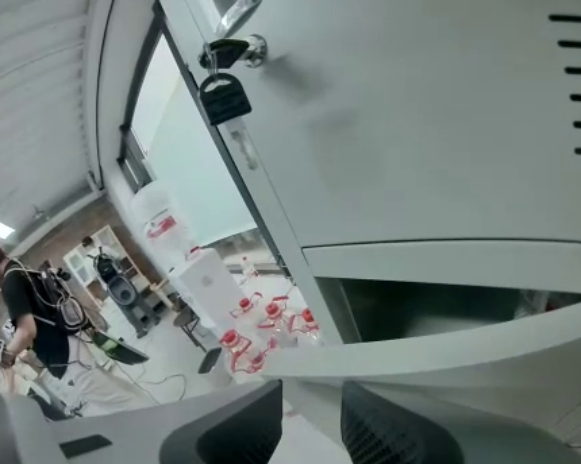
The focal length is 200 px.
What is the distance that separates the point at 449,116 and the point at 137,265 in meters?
4.739

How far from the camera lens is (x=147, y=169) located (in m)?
2.477

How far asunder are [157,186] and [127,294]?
2758 millimetres

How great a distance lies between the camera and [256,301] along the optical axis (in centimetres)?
125.2

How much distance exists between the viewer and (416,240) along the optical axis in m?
0.111

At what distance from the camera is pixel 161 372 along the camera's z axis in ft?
5.408

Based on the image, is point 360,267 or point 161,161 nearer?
point 360,267

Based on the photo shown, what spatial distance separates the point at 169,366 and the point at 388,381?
97.96 inches

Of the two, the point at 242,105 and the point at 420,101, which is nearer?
the point at 420,101

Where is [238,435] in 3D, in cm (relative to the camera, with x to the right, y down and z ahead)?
(-2.3, 7.6, 5.3)

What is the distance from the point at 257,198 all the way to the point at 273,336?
0.821 metres

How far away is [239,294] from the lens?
1.298 m

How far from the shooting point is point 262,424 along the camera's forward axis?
0.066 meters

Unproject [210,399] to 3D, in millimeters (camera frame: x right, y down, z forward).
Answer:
(-36, 68, 65)

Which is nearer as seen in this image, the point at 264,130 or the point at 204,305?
the point at 264,130

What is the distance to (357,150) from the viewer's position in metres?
0.107

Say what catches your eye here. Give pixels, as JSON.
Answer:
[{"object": "open locker door", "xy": [522, 337]}]

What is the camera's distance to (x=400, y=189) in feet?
0.335
